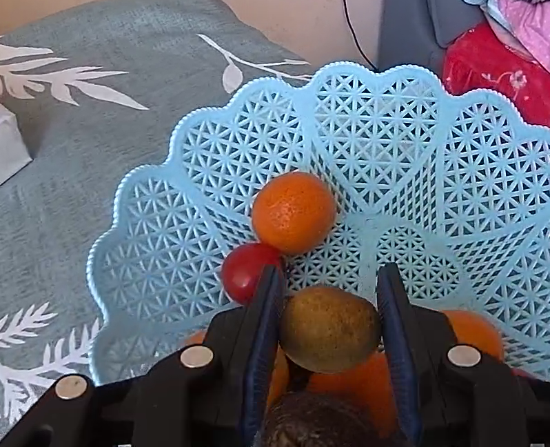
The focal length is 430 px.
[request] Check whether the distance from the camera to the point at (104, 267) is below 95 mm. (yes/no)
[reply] No.
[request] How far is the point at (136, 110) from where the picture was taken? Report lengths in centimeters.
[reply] About 29.9 cm.
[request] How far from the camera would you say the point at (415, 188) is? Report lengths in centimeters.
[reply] About 21.5 cm.
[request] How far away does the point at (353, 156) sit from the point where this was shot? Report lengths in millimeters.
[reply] About 221 mm.
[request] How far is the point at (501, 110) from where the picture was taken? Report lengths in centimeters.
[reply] About 18.0 cm.
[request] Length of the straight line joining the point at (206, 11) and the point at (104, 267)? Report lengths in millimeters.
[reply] About 330 mm.
